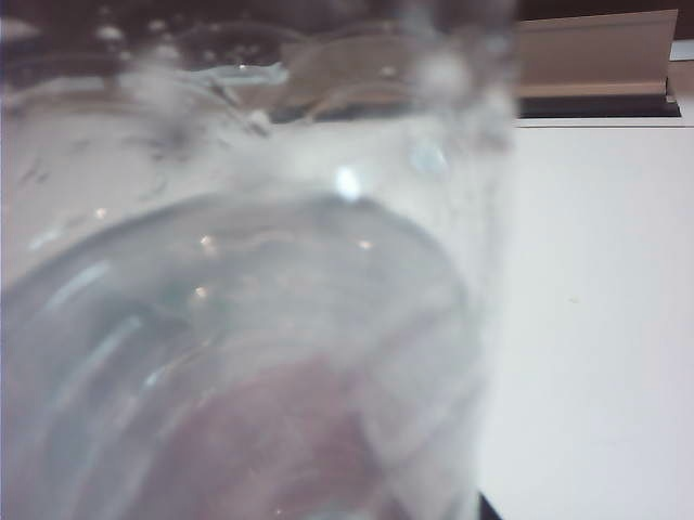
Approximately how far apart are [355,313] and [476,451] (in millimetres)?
105

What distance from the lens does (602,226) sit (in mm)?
267

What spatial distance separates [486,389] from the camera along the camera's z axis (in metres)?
0.19

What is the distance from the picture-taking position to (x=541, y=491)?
0.16 metres

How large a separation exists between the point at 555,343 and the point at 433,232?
5.08 inches

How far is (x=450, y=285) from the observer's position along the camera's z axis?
0.906 feet

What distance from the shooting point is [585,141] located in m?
0.35

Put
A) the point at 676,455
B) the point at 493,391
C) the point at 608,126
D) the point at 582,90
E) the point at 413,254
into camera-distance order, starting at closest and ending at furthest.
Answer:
the point at 676,455 < the point at 493,391 < the point at 413,254 < the point at 608,126 < the point at 582,90

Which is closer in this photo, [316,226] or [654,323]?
[654,323]

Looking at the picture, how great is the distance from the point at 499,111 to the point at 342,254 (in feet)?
0.81

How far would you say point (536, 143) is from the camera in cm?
36.5

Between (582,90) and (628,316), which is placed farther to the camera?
(582,90)

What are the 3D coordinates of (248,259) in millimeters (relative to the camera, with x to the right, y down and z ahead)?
(-64, 1, 303)

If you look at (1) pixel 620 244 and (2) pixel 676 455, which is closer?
(2) pixel 676 455

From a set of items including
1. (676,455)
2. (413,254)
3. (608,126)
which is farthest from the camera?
(608,126)

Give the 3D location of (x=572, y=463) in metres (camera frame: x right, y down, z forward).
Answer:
(0.072, 0.067, 0.163)

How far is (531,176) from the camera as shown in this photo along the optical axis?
0.33 meters

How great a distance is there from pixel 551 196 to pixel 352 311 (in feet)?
0.47

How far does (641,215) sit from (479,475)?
0.602 feet

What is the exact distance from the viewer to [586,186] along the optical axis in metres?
0.30

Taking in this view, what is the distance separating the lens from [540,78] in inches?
18.01

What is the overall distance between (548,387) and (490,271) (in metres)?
0.08

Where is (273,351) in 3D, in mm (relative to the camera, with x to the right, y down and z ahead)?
(-39, 45, 240)
